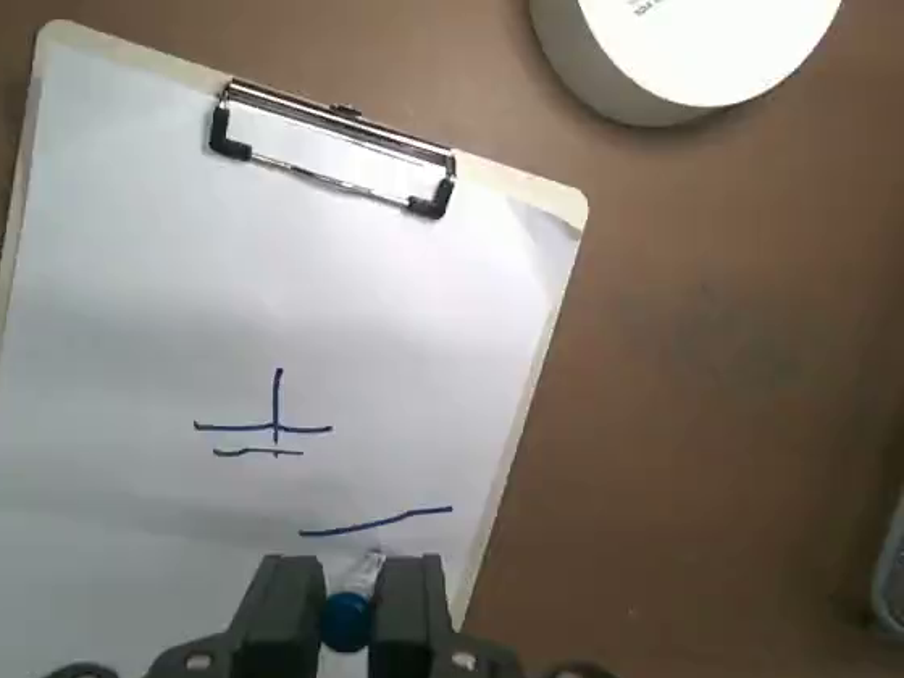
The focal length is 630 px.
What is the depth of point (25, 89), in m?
0.224
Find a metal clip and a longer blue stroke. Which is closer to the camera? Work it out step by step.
Metal clip: pixel (331, 149), depth ~ 24.2 cm
Longer blue stroke: pixel (376, 523), depth ~ 28.3 cm
Compare the depths: 24.2 < 28.3
Closer to the camera: metal clip
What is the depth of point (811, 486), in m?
0.324
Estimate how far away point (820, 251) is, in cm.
29.6
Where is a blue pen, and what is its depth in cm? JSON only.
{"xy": [346, 622], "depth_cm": 13.2}
